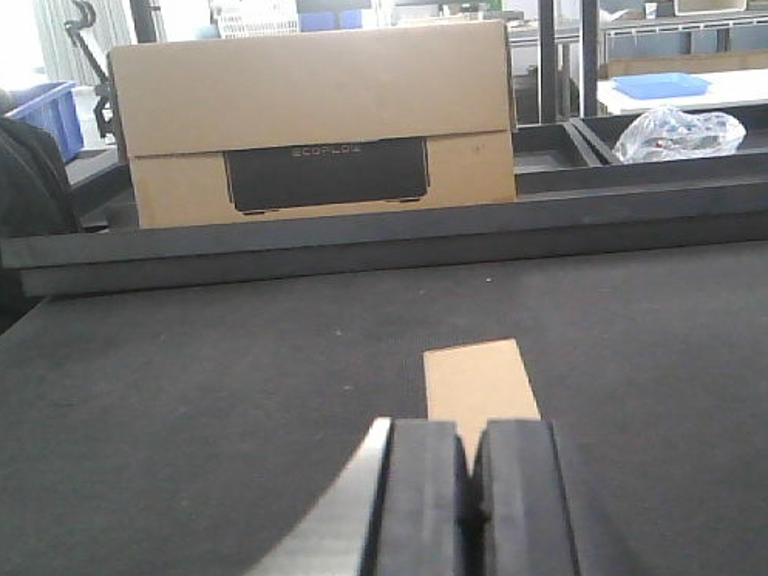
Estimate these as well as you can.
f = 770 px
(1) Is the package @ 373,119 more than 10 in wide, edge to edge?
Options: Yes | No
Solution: No
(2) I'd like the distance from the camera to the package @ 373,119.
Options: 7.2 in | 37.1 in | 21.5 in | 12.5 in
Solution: 37.1 in
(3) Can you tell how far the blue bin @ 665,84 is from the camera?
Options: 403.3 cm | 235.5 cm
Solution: 235.5 cm
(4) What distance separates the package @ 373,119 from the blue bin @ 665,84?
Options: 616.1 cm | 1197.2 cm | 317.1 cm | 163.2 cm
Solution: 163.2 cm
